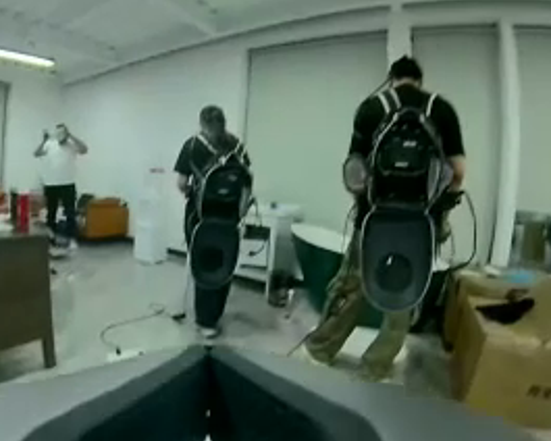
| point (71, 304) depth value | 7.4ft |
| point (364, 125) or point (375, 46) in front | Point (364, 125) |
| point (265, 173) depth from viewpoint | 12.2ft |
